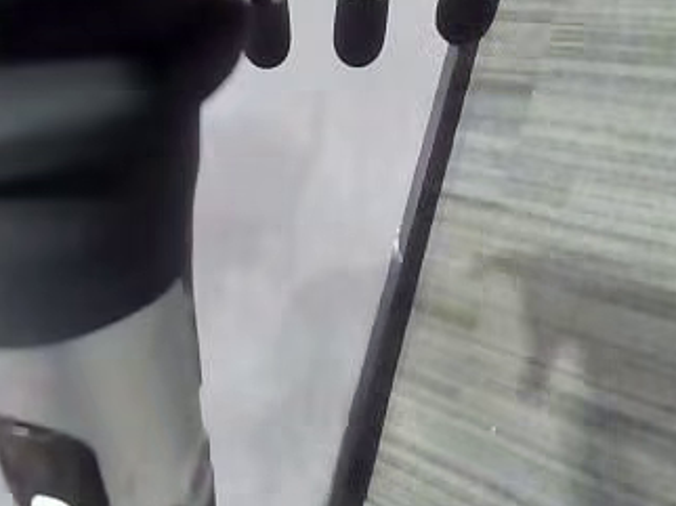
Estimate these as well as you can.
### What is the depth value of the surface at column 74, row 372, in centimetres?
7 cm

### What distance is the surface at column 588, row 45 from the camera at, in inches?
23 in

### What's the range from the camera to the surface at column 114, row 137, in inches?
2 in

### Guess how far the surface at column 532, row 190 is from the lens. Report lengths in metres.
0.59 m

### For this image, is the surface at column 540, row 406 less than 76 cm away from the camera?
Yes

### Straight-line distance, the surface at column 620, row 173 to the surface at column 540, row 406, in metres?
0.21 m

